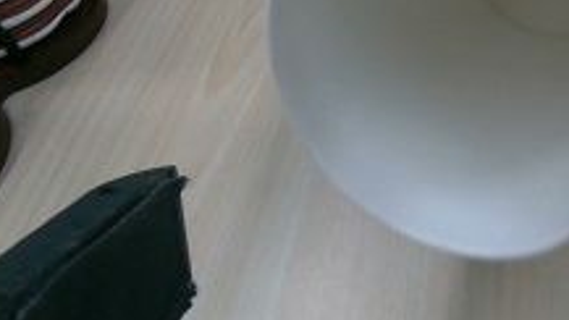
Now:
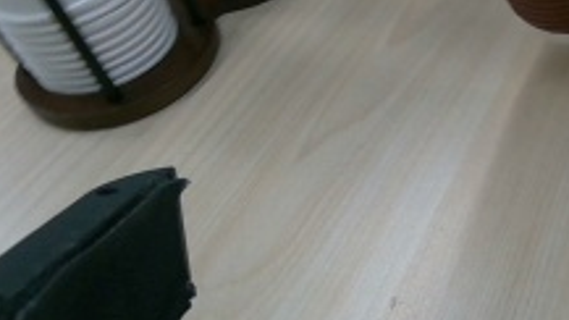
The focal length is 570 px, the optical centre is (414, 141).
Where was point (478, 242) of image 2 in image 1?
[335, 294]
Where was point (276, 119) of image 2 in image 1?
hidden
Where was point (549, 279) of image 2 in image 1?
[411, 314]
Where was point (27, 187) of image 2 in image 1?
out of view
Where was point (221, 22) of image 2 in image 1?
[9, 106]
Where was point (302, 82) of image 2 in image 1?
[118, 157]
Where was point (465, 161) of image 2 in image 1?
[307, 207]
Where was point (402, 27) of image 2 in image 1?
[218, 71]
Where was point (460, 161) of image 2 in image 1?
[302, 209]
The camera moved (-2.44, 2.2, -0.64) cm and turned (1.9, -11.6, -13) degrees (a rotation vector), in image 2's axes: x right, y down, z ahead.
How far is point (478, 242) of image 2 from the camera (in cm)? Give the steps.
Match in image 1: (335, 294)
Lens distortion: small
Corrected for the turn = (335, 294) rotated by (-1.9, 11.6, 13) degrees = (415, 303)
Disparity in x = 415 - 478 = -63 px
Pixels from centre = 415 - 414 = 1 px
Depth = (focal length * move right - pixels from centre * move ahead) / disparity = (570 * (-2.44) - 1 * (-0.64)) / (-63) = (-1390.8 - (-0.64)) / (-63) = -1390.16 / (-63) = 22.1 cm
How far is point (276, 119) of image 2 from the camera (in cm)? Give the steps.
Match in image 1: hidden, so can't triangulate
Depth ≈ 27.5 cm
